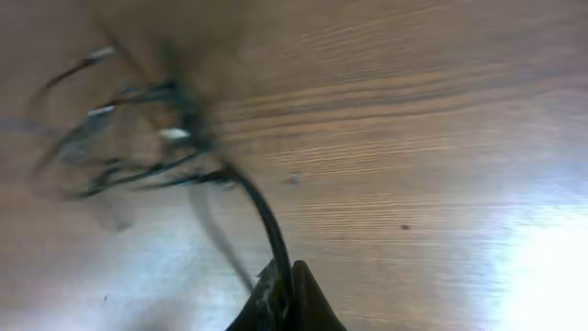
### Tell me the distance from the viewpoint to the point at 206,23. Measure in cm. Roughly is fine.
26 centimeters.

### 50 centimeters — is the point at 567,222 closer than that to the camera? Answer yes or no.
Yes.

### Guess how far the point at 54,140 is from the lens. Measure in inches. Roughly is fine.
14 inches.

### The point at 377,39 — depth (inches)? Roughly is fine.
8 inches.

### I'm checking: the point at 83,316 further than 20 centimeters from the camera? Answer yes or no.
Yes.

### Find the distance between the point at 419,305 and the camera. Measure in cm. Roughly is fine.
25 centimeters.

